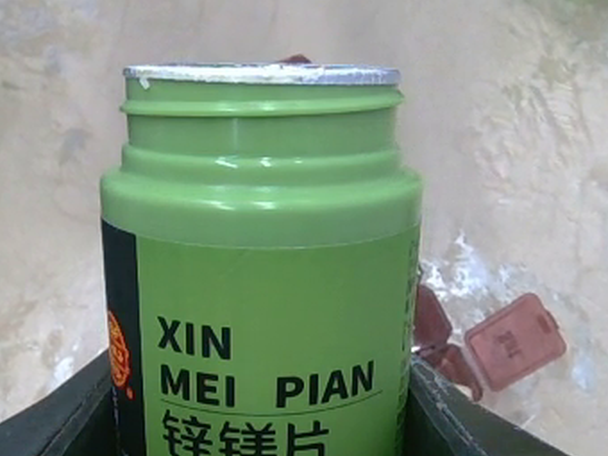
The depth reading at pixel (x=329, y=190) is 0.090 metres.
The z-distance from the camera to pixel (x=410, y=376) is 0.120 metres.
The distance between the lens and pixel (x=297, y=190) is 0.088 metres.
